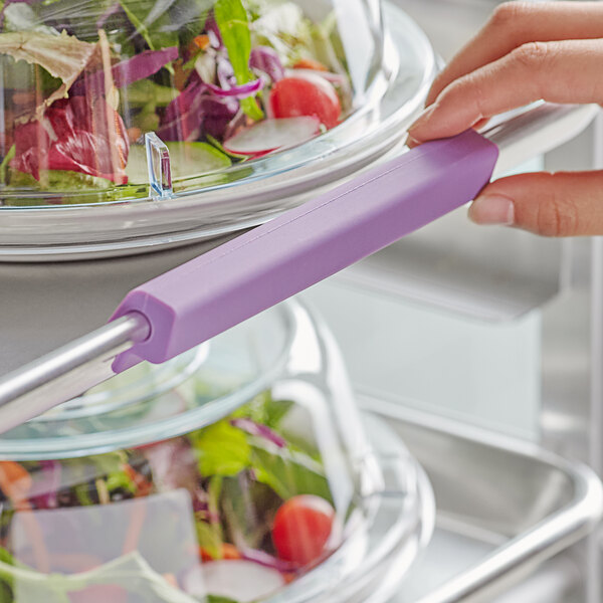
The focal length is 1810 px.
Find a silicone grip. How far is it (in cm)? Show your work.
Position in the image: (305, 245)
Endpoints: (115, 363), (494, 146)
Span in the image = √((494 − 115)² + (363 − 146)²) = 437 px
True span ≈ 13.5 cm
Depth = focal length × true span / span in the image = 1810 × 13.5 / 437 = 55.9 cm
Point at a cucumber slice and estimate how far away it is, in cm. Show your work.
Position in the image: (178, 160)
Endpoints: (126, 167), (227, 157)
Span in the image = √((227 − 126)² + (167 − 157)²) = 101 px
True span ≈ 3.5 cm
Depth = focal length × true span / span in the image = 1810 × 3.5 / 101 = 62.7 cm
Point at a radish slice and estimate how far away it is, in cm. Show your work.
Position in the image: (233, 580)
Endpoints: (184, 580), (284, 582)
Span in the image = √((284 − 184)² + (582 − 580)²) = 100 px
True span ≈ 3.8 cm
Depth = focal length × true span / span in the image = 1810 × 3.8 / 100 = 68.8 cm
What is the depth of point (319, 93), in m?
0.65
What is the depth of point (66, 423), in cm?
68.0
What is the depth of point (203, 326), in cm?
53.1
